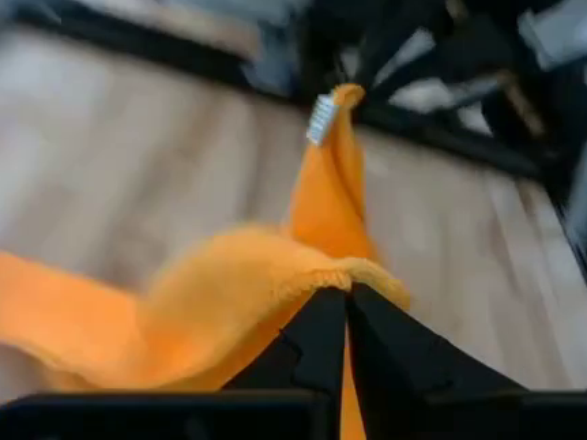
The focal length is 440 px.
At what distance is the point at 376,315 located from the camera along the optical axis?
84 millimetres

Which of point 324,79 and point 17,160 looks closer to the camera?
point 17,160

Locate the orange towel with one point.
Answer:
[334,277]

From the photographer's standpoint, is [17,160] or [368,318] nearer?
[368,318]

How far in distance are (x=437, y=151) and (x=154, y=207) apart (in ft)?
1.244

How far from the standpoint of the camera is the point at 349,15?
0.479 meters

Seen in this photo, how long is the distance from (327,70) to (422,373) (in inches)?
20.76

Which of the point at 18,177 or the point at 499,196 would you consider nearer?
the point at 18,177

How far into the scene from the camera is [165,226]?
393 mm

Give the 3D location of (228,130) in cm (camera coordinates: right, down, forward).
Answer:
(-7.4, -10.2, 50.2)

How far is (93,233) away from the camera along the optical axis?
0.370m

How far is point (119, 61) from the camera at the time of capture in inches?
21.04

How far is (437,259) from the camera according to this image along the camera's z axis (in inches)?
17.81

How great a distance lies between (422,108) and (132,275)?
1.446 feet

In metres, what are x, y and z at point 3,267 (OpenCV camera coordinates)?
(-0.211, 0.035, 0.324)

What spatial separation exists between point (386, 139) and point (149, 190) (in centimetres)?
31.0

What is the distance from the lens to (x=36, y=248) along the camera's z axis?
0.347 m

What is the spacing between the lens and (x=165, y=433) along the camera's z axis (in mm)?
35
